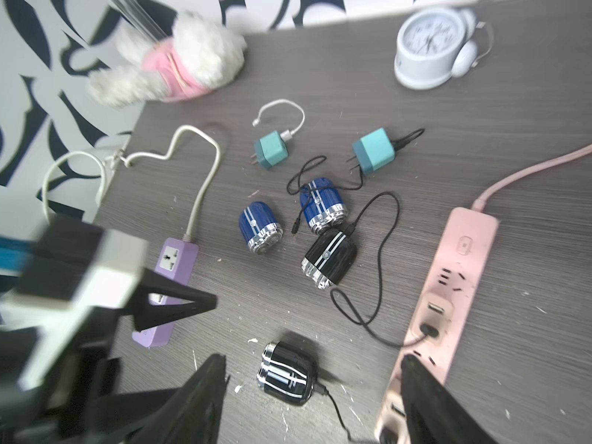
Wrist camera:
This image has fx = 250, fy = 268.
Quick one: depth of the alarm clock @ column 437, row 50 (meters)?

0.318 m

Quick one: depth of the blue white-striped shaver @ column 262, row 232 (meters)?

0.356 m

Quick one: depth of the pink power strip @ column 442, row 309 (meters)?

0.250 m

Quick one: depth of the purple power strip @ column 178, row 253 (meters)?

0.409 m

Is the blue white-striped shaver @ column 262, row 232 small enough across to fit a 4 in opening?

Yes

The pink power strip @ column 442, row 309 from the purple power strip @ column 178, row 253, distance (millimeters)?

391 mm

